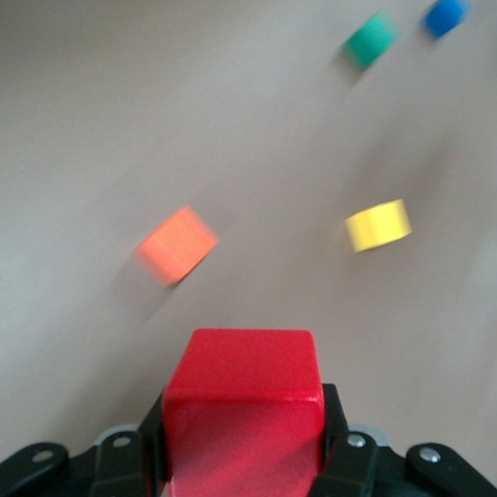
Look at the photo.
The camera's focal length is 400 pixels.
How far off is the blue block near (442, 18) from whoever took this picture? Roughly 731 mm.
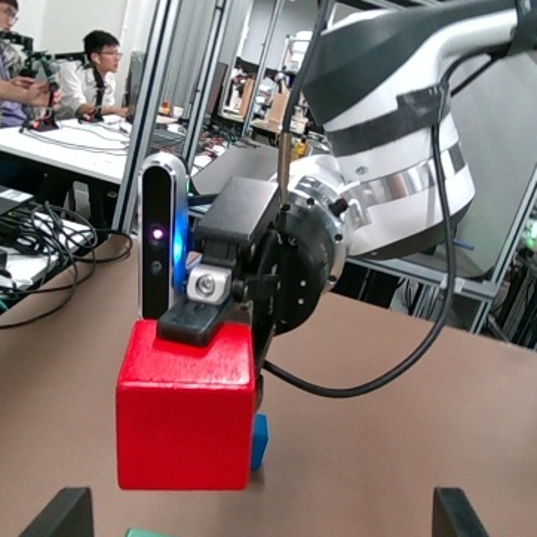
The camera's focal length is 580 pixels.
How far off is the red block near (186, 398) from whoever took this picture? Roughly 305 mm.
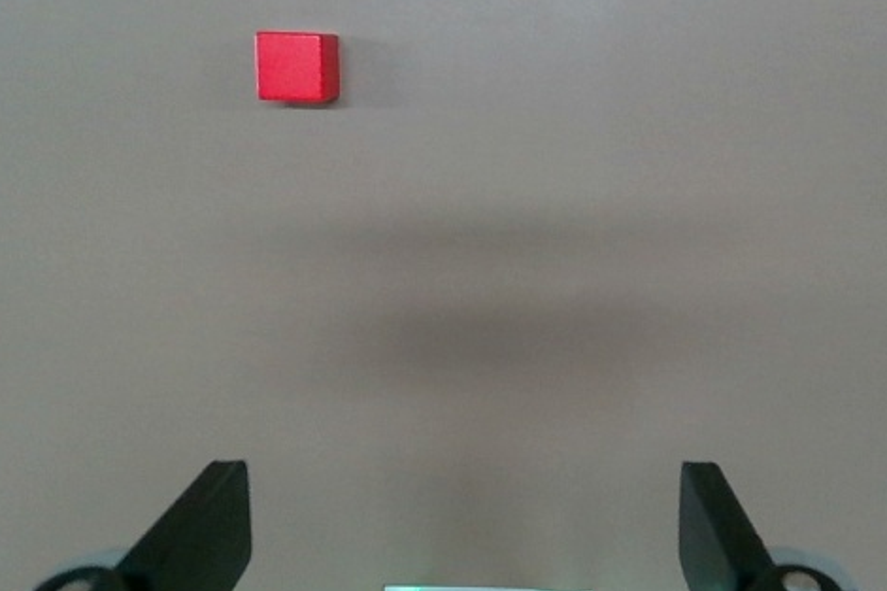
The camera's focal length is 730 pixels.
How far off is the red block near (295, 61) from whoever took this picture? Roughly 528 mm.
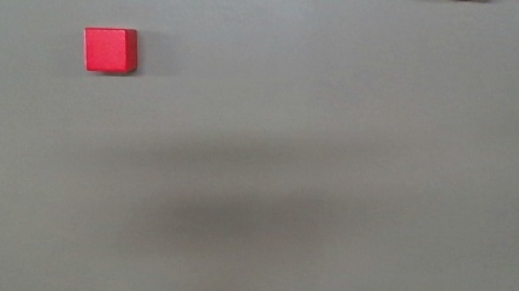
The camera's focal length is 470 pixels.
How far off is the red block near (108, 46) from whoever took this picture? Roughly 533 mm.
